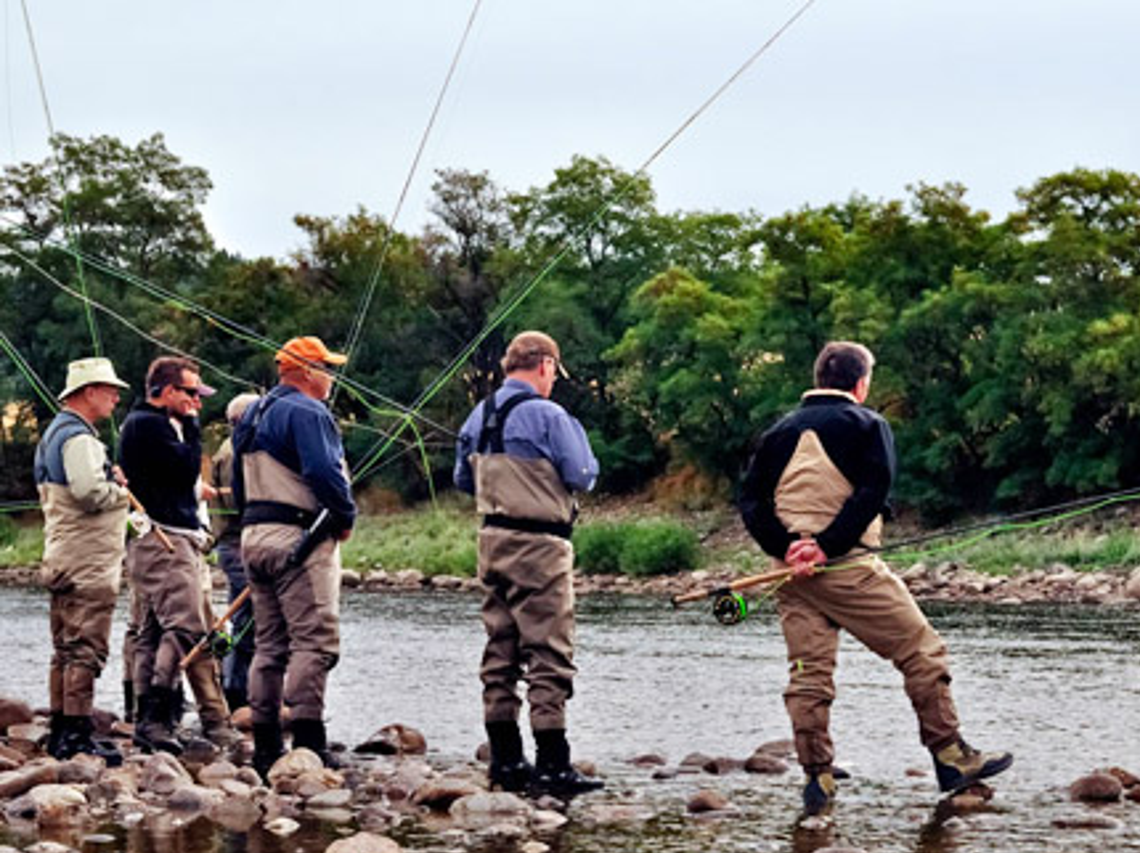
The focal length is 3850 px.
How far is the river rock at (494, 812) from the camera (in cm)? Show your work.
Edge pixels: (448, 809), (531, 810)
True size: about 33.3 cm
Size in the image = sqrt((531 - 448)^2 + (810 - 809)^2) = 83 px
Distance = focal length * true size / size in the image = 3850 * 33.3 / 83 = 1544.6 cm
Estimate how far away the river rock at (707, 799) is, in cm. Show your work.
Edge pixels: (685, 805), (728, 801)
True size: about 17.7 cm
Size in the image = sqrt((728 - 685)^2 + (805 - 801)^2) = 43 px
Distance = focal length * true size / size in the image = 3850 * 17.7 / 43 = 1584.8 cm
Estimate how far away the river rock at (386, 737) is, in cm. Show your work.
Edge pixels: (354, 747), (427, 747)
True size: about 38.0 cm
Size in the image = 427 - 354 = 73 px
Distance = focal length * true size / size in the image = 3850 * 38.0 / 73 = 2004.1 cm
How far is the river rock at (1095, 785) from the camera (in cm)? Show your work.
Edge pixels: (1067, 788), (1124, 788)
True size: about 24.4 cm
Size in the image = 1124 - 1067 = 57 px
Distance = focal length * true size / size in the image = 3850 * 24.4 / 57 = 1648.1 cm
